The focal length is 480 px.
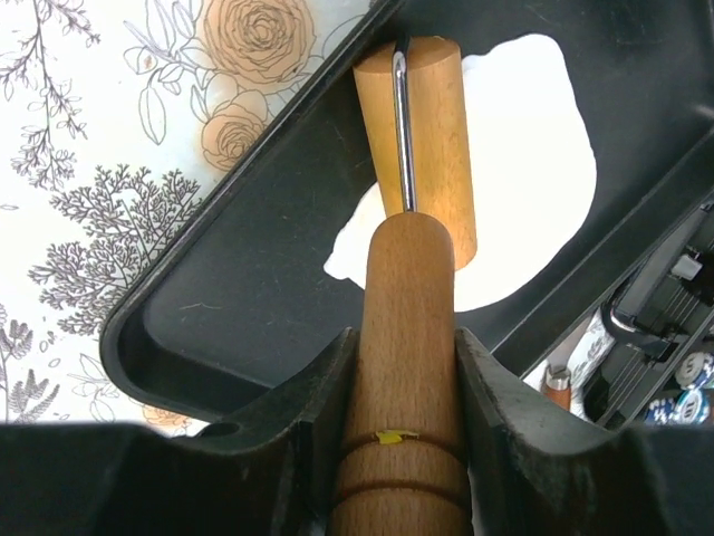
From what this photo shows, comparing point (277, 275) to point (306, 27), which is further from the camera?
point (277, 275)

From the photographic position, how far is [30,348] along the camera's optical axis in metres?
0.216

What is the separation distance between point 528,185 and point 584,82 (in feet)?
0.195

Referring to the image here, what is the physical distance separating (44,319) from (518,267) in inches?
9.21

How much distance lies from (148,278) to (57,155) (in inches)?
2.15

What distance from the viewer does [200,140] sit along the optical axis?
0.192 metres

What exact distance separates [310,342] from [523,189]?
0.466 ft

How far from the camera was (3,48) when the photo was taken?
0.158 metres

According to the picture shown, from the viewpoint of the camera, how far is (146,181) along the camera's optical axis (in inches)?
7.62

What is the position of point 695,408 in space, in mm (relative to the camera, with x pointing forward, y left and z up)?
(397, -301, -125)

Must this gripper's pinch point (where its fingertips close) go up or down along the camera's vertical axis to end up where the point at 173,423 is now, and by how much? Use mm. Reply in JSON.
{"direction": "down", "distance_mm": 63}

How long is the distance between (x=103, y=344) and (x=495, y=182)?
19.4 cm

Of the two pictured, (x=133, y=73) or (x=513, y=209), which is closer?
(x=133, y=73)

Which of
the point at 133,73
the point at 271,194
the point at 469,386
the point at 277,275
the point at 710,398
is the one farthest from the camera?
the point at 710,398

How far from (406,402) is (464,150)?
0.121 m

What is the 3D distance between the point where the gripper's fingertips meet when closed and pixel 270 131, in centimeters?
9.5

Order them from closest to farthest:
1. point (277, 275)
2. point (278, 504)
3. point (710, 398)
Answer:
1. point (278, 504)
2. point (277, 275)
3. point (710, 398)

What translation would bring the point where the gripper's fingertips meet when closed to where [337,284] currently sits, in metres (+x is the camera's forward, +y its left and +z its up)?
(0.106, 0.024, 0.012)

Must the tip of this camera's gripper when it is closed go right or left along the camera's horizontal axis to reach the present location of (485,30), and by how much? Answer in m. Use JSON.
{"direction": "right", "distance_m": 0.042}

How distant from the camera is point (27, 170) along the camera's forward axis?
178 millimetres

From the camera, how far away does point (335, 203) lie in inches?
8.96

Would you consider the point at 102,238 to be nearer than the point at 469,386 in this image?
No

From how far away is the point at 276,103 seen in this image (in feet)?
0.634

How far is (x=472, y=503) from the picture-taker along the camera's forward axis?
96 mm

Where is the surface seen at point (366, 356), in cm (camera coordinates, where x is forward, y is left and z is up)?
(11.6, -0.3, -2.1)

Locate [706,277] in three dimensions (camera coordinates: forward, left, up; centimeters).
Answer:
(32.4, -25.4, -0.7)

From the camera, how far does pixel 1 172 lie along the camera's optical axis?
17.6 centimetres
